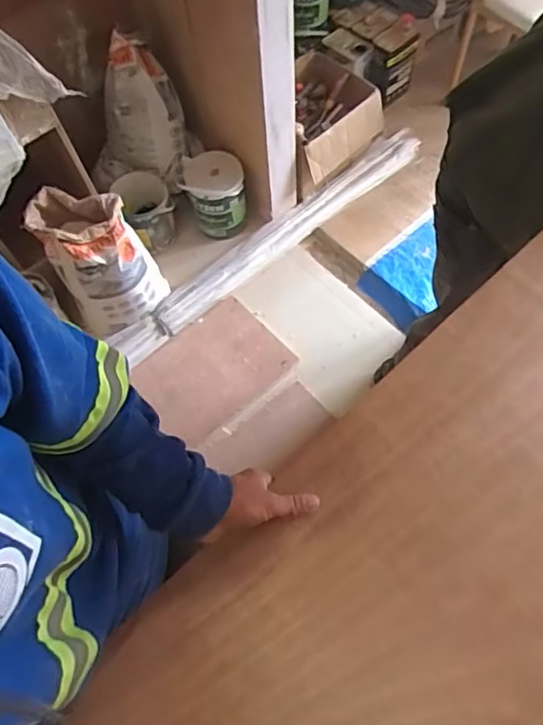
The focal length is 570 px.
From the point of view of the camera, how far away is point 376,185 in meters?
1.882

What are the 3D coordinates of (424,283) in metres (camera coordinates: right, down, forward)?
(0.458, -0.238, 1.682)

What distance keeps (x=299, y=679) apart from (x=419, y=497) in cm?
21.2

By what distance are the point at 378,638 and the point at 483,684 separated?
9.8cm

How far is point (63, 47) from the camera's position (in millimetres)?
1480

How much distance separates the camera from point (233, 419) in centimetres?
154.5

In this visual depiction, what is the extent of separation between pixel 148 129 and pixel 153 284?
420 mm

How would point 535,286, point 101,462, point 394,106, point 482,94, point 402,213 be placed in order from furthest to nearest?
1. point 394,106
2. point 402,213
3. point 482,94
4. point 535,286
5. point 101,462

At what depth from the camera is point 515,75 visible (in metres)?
0.735

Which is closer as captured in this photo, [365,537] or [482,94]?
[365,537]

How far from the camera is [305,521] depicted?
60.4 centimetres

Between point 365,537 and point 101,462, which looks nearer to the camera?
point 101,462

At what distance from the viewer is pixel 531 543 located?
0.569 metres

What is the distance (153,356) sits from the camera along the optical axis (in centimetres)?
157.6

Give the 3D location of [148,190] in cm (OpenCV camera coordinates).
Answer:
(-35.0, -49.2, 161.4)

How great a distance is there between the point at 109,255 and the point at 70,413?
1.035 meters

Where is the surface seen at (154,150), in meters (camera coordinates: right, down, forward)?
(-0.325, -0.591, 1.568)

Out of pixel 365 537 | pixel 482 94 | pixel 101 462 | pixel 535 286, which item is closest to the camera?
pixel 101 462

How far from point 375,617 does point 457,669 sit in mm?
84

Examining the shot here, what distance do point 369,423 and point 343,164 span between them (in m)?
1.304

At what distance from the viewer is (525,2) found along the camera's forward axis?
1.618m

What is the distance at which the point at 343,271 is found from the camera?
1.818m

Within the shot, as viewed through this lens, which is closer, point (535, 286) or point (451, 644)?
point (451, 644)
